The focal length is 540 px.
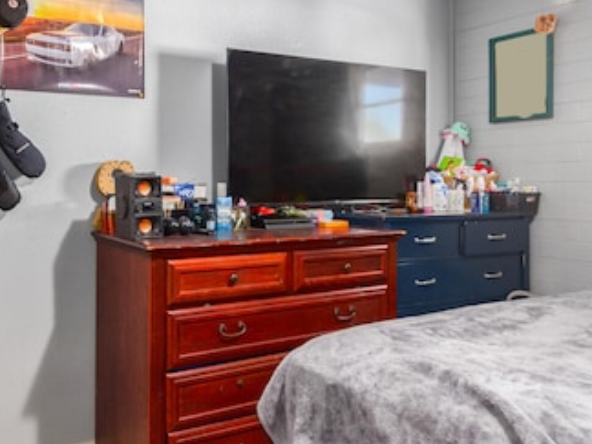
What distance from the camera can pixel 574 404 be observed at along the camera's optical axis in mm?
1163

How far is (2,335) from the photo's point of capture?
215cm

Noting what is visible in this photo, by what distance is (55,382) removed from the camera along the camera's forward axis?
2.30 m

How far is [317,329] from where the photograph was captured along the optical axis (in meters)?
2.32

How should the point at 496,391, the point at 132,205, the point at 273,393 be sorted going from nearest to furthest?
the point at 496,391, the point at 273,393, the point at 132,205

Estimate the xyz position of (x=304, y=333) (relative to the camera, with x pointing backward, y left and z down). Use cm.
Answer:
(-228, -2, 44)

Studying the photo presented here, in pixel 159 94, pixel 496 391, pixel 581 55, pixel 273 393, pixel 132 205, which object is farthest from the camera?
pixel 581 55

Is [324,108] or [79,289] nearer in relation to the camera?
[79,289]

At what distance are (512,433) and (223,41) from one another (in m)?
2.23

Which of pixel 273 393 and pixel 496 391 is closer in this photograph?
pixel 496 391

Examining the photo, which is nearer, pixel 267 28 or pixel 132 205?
pixel 132 205

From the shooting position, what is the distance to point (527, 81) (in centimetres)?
356

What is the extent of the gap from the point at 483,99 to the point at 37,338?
3.07 metres

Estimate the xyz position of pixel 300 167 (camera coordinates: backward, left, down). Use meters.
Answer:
(-2.82, -0.01, -0.29)

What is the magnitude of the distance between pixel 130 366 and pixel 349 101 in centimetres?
179

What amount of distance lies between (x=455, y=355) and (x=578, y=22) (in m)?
2.70

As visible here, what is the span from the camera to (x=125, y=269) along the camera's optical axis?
205 centimetres

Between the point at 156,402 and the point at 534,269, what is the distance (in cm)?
260

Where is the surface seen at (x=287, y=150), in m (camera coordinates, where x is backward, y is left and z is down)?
(-2.76, 0.06, -0.36)

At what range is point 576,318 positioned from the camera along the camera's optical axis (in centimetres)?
183

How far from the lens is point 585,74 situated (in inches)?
131

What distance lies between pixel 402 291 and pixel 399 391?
1.78 m

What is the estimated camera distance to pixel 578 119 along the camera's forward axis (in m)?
3.38
